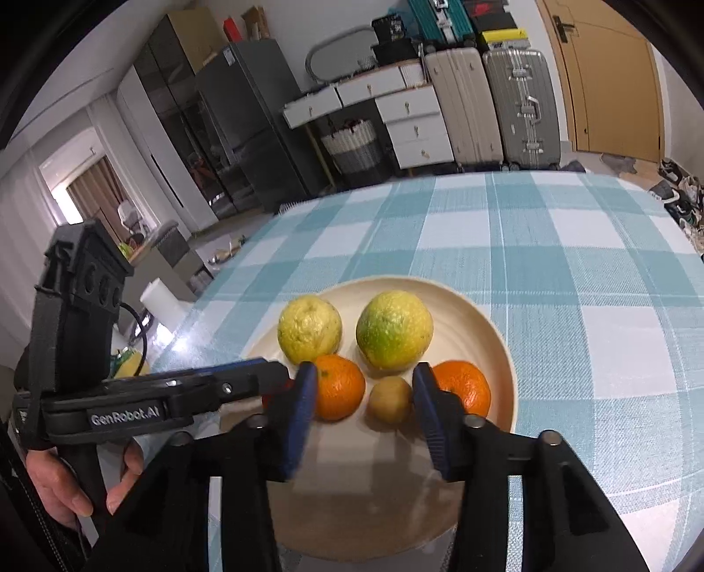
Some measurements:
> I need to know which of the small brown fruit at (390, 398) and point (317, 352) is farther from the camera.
Point (317, 352)
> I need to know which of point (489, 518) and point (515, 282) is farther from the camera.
Point (515, 282)
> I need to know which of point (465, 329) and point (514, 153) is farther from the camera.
Point (514, 153)
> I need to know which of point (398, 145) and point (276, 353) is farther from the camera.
Point (398, 145)
